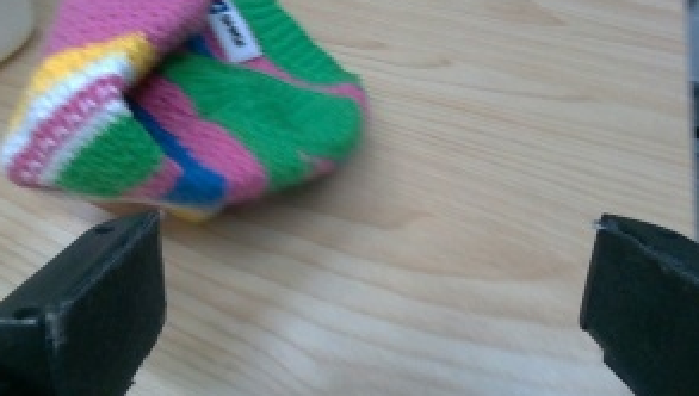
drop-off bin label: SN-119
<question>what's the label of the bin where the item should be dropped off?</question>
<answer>the drop-off bin's label is SN-119.</answer>
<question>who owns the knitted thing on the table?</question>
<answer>can't tell from the photo</answer>
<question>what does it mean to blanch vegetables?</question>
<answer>boil briefly, then chill in ice water</answer>
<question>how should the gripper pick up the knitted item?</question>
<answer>pinch a fold of the fabric gently and lift slowly so the yarn doesn't snag.</answer>
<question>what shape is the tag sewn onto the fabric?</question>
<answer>roughly rectangular</answer>
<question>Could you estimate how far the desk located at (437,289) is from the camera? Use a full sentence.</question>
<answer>The desk located at (437,289) appears at a camera distance of 16.8 cm.</answer>
